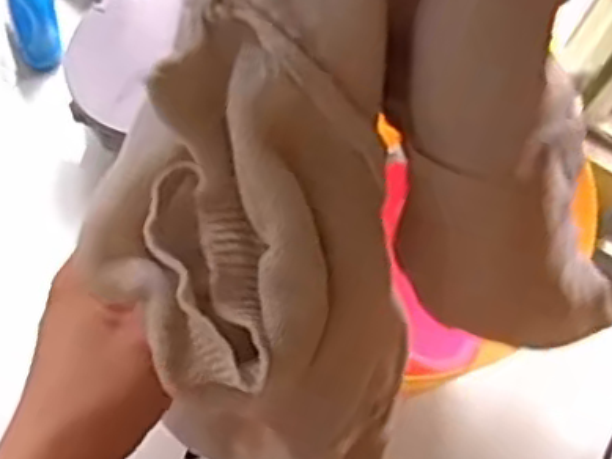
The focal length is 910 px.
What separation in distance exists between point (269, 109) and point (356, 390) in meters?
0.124

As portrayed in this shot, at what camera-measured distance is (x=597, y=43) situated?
1178mm

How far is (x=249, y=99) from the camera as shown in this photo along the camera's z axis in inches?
10.45

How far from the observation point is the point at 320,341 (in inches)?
11.41

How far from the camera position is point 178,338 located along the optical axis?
274 mm

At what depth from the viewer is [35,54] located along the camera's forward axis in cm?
153.8

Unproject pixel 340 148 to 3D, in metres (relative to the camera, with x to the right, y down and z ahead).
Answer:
(0.008, -0.023, 0.278)

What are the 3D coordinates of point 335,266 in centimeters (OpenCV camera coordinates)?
(0.7, 1.2, 28.7)

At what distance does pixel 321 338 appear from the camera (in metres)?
0.292

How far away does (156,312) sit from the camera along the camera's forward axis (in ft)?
0.900

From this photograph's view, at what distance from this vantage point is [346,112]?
0.274 meters

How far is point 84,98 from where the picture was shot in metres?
1.346

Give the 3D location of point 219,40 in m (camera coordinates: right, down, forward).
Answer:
(-0.026, -0.053, 0.267)

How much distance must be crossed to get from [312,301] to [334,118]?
5.3 cm
